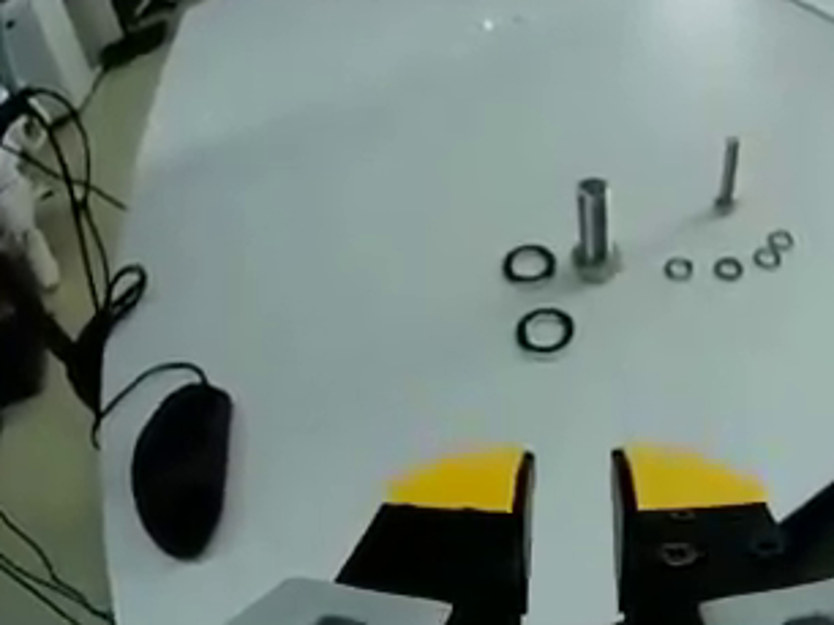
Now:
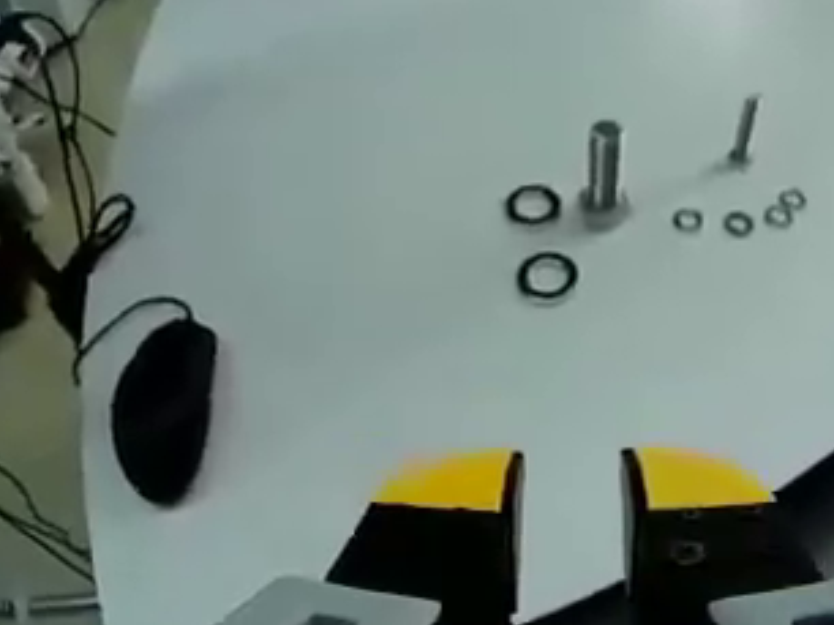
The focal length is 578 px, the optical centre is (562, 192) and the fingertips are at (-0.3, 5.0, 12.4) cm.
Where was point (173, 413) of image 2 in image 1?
[191, 470]
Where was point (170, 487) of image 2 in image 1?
[190, 540]
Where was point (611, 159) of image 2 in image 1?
[600, 214]
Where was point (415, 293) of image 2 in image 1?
[419, 352]
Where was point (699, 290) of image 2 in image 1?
[692, 336]
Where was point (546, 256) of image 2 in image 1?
[543, 312]
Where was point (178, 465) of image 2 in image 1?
[197, 519]
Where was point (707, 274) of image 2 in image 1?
[699, 319]
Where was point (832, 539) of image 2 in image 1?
out of view
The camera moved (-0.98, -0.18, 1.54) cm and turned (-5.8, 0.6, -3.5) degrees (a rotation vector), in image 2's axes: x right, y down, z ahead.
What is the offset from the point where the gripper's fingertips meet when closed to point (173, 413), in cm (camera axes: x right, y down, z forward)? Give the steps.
Same point in image 1: (191, 470)
Lens distortion: too large to triangulate
Depth ≈ 24.6 cm
Right of the camera ≈ -21.3 cm
Down from the camera ≈ 12.1 cm
Offset = (right, down, depth) − fingertips = (-21.3, 12.1, 24.6) − (-0.3, 5.0, 12.4) = (-21.0, 7.1, 12.2) cm
Would the fingertips close on that exact spot? no
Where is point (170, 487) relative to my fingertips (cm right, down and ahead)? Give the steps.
Same point in image 1: (190, 540)
Lens distortion: too large to triangulate
Depth ≈ 22.5 cm
Right of the camera ≈ -20.9 cm
Down from the camera ≈ 15.7 cm
Offset = (right, down, depth) − fingertips = (-20.9, 15.7, 22.5) − (-0.3, 5.0, 12.4) = (-20.6, 10.7, 10.1) cm
Would the fingertips close on that exact spot? no
